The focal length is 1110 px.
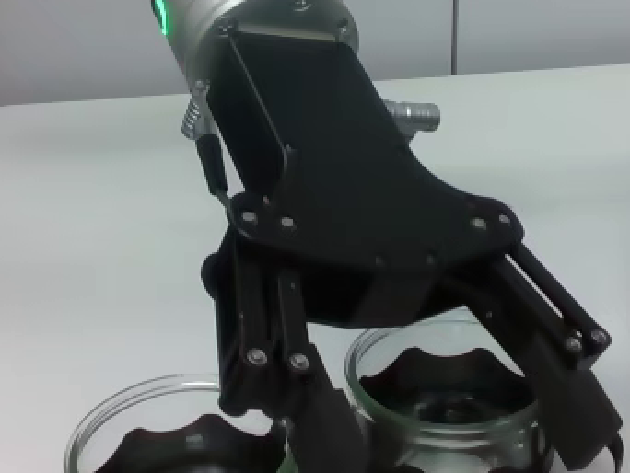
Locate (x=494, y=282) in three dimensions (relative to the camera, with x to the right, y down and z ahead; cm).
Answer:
(5.4, 1.4, 33.4)

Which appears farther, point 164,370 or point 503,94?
point 503,94

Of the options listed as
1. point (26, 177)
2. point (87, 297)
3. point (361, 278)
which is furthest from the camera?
point (26, 177)

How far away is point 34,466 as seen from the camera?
16.98 inches

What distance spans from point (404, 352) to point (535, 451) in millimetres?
64

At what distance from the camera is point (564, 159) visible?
64.0 centimetres

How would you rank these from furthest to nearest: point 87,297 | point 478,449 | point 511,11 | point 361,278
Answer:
point 511,11 > point 87,297 > point 478,449 > point 361,278

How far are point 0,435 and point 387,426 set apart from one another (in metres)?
0.162

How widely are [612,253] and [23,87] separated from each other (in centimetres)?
42.9

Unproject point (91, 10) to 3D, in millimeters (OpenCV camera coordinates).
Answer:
(-150, -152, 749)

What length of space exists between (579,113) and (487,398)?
13.03 inches

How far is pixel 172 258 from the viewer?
0.561 meters

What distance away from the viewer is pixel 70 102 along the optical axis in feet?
2.453

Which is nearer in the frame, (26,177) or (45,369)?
(45,369)

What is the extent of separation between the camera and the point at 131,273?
550mm

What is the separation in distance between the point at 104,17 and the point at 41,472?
0.403m

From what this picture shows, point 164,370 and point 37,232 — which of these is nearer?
point 164,370

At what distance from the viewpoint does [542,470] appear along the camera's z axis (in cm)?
39.3

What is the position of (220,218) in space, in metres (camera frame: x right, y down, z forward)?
(-0.051, -0.010, 0.595)

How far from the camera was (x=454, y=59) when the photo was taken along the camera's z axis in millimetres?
790

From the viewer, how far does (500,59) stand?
792 mm

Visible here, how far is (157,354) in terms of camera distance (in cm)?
49.0

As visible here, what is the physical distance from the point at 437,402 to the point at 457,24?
16.54 inches
